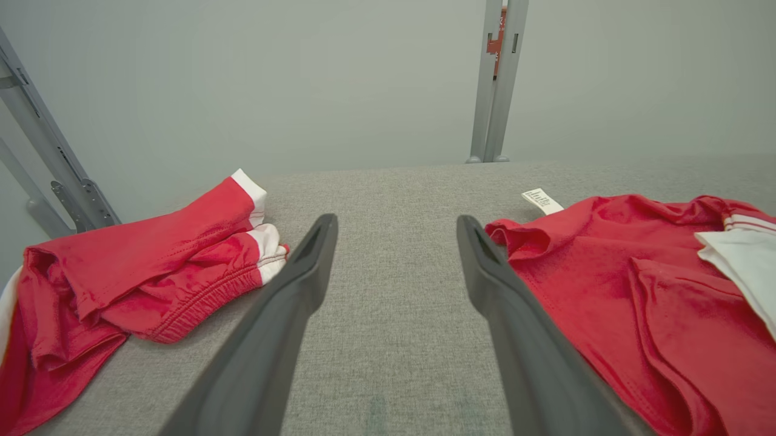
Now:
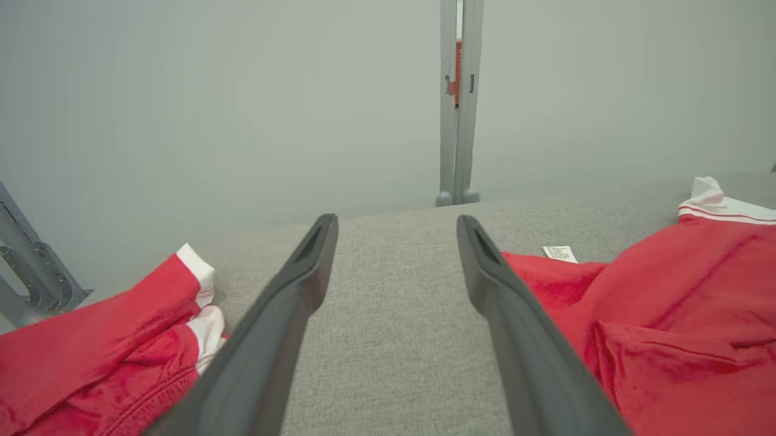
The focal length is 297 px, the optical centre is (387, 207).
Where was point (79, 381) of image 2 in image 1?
[150, 272]
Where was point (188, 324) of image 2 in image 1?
[247, 233]
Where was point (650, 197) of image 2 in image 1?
[690, 168]
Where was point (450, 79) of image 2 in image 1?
[492, 37]
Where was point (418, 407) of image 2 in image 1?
[455, 317]
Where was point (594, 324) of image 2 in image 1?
[626, 261]
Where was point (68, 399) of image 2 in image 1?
[140, 286]
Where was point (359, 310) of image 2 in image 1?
[399, 240]
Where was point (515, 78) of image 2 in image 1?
[560, 41]
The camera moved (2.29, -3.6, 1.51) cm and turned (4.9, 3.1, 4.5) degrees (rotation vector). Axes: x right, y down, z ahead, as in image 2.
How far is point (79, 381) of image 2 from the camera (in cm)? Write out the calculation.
Match in image 1: (150, 272)
Lens distortion: too large to triangulate
Depth ≈ 18.0 cm
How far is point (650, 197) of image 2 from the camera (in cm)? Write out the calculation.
Match in image 1: (690, 168)
Lens distortion: too large to triangulate
Depth ≈ 38.9 cm
